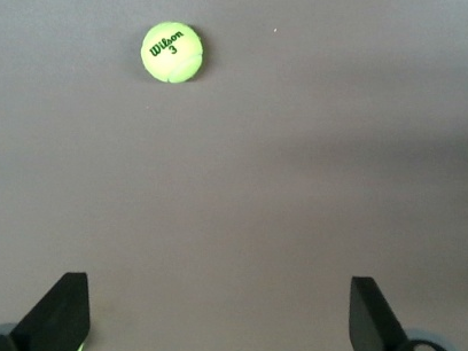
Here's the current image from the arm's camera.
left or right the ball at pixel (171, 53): left
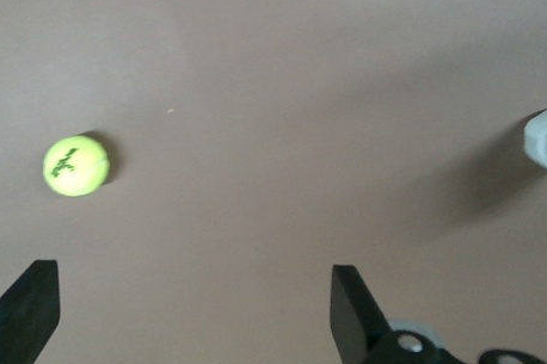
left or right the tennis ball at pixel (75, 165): left
